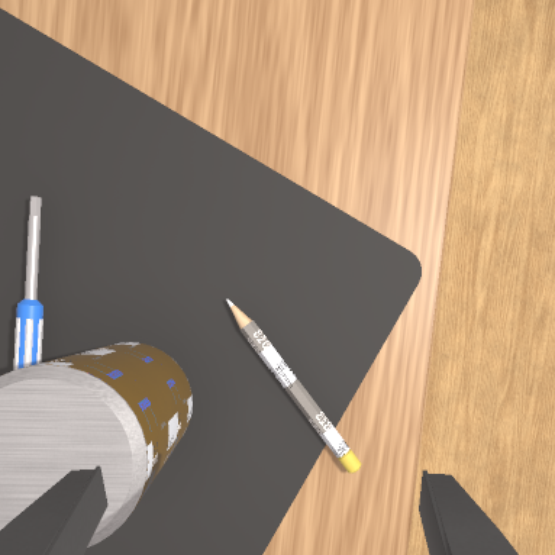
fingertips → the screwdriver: 226 millimeters
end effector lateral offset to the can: 71 millimeters to the left
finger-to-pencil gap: 192 millimeters
